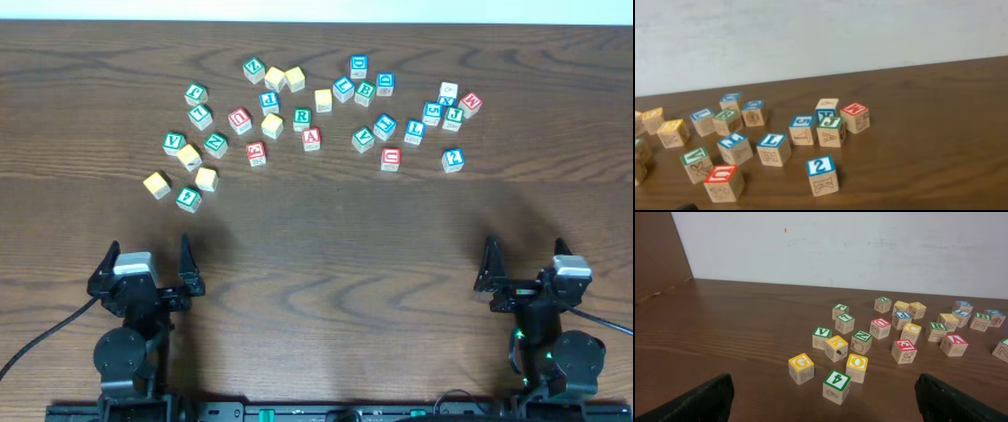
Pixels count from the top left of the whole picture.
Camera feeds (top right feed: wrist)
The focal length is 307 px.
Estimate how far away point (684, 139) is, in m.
0.456
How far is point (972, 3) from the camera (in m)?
0.552
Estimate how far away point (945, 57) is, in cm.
60.5
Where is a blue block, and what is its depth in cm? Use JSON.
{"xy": [822, 169], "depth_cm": 32.7}
